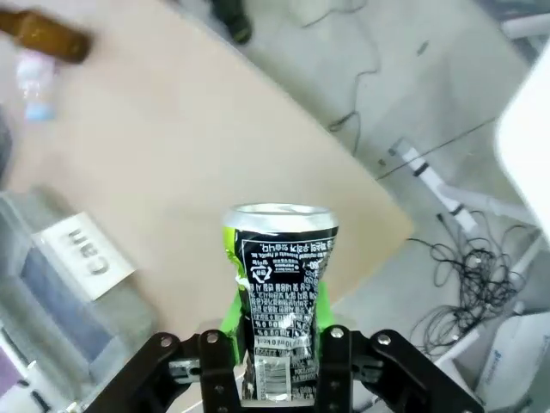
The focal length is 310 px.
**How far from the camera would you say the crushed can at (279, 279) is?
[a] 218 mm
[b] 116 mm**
b

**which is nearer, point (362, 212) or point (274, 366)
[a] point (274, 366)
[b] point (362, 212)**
a

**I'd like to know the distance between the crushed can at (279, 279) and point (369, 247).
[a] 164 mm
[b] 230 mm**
b

